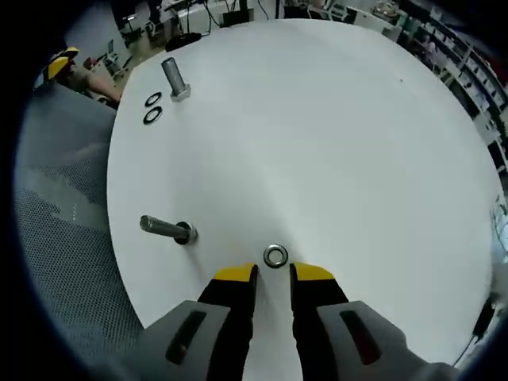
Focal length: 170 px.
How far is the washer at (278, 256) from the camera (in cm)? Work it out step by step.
True size ≈ 2.0 cm
Edge pixels: (263, 256), (287, 256)
Size in pixels = 287 - 263 = 24 px
Depth = focal length × true size / size in pixels = 170 × 2.0 / 24 = 14.2 cm
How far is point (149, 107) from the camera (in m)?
0.20
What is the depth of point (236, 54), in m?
0.25
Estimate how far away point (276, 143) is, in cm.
16.9
